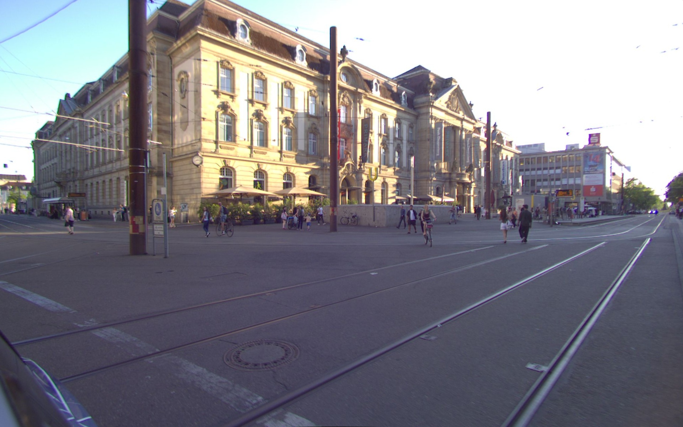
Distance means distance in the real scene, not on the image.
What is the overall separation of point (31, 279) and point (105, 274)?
53.3 inches

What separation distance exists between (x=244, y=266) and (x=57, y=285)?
3.85m

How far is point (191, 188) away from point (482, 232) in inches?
1009

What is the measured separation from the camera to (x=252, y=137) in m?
36.3

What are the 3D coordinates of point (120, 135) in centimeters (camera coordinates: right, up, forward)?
(-2785, 966, 4570)

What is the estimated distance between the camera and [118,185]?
46883mm

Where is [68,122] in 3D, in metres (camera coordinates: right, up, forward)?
(-47.84, 15.58, 63.34)

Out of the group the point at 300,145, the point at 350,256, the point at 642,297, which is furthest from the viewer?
the point at 300,145

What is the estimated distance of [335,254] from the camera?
11.9m

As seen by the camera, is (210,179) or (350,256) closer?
(350,256)

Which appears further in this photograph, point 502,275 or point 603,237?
point 603,237

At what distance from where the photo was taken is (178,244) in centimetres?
1587

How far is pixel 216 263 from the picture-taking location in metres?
9.75

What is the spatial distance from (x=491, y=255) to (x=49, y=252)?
51.2 ft

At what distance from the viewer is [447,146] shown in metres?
61.0

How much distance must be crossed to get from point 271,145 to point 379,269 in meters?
31.0

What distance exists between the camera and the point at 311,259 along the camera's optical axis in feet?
35.7

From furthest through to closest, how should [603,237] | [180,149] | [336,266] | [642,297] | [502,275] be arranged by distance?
1. [180,149]
2. [603,237]
3. [336,266]
4. [502,275]
5. [642,297]

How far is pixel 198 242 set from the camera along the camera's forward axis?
16.9 m

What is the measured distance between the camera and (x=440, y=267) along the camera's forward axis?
31.5 ft

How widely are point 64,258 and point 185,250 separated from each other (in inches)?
141

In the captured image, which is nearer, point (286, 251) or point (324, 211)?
point (286, 251)

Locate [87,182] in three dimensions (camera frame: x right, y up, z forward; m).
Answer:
(-39.85, 4.62, 56.89)
